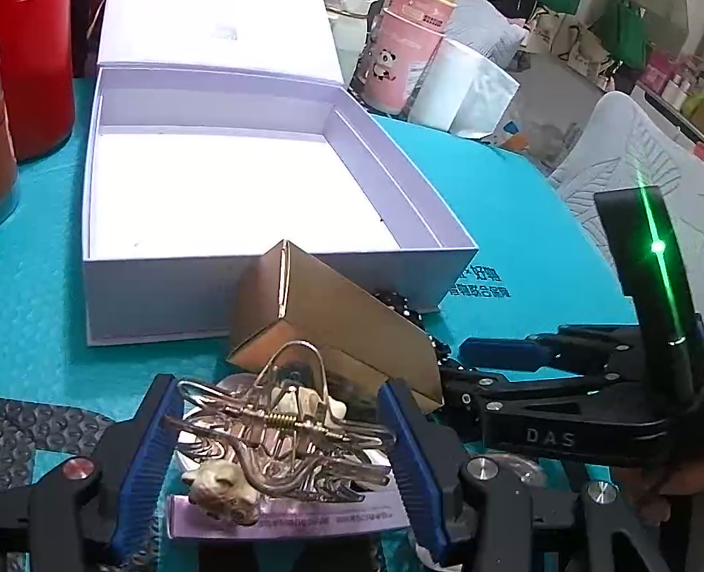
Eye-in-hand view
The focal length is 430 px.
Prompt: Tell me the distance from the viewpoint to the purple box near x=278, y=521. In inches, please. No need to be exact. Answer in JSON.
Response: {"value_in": 5}

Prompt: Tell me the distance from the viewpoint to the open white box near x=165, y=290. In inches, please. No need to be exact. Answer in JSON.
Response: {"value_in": 7}

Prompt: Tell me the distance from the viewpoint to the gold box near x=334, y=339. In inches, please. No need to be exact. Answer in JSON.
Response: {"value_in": 6}

